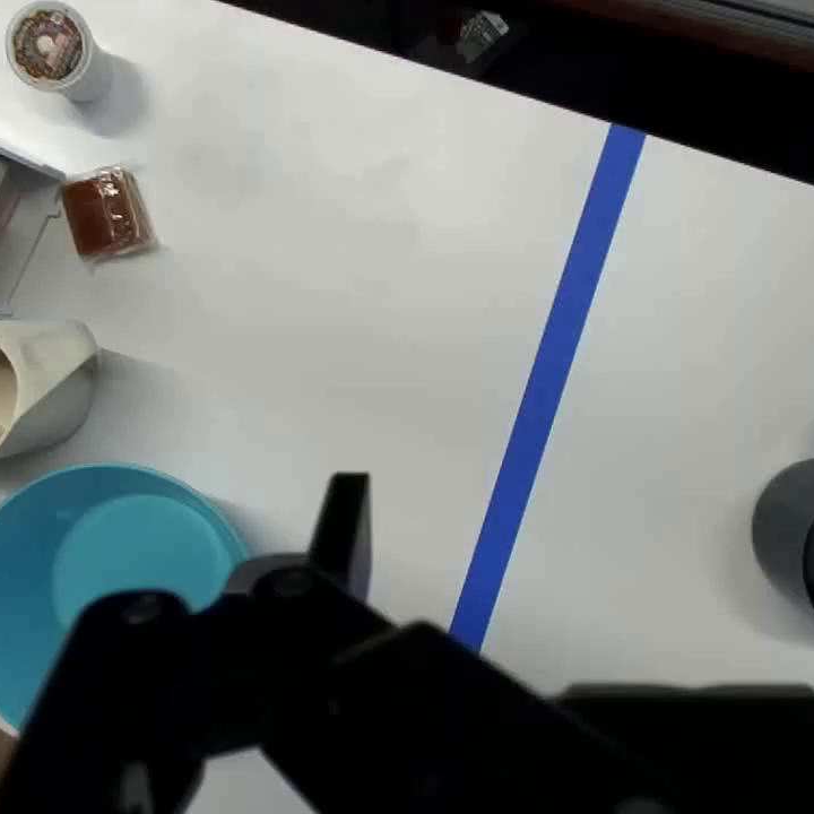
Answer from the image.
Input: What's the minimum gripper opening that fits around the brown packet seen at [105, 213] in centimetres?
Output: 5.2 cm
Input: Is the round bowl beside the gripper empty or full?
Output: The part of the bowl in view looks empty.
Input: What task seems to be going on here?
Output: Possibly a robot tabletop pick-and-place task
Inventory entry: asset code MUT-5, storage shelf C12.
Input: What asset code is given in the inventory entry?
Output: MUT-5
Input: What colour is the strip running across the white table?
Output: The strip is blue.
